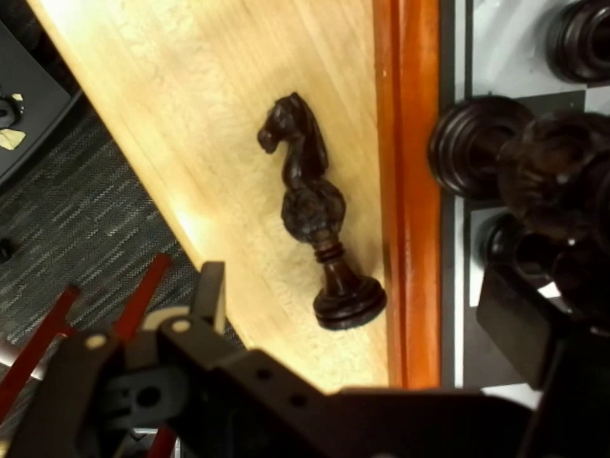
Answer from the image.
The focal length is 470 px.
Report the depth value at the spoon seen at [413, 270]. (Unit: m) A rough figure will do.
not in this picture
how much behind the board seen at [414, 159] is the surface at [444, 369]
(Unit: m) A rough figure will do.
0.03 m
